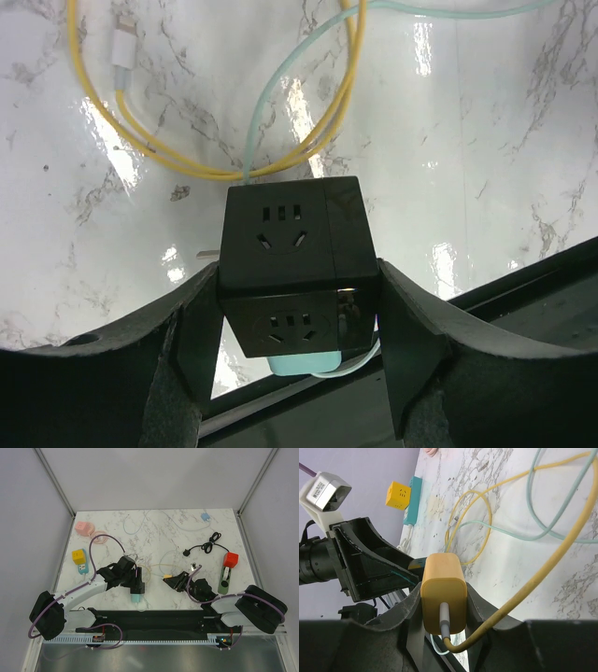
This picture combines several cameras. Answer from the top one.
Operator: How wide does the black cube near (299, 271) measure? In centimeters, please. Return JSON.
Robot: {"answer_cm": 5.6}
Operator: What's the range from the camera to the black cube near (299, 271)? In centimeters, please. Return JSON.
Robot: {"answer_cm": 13.0}
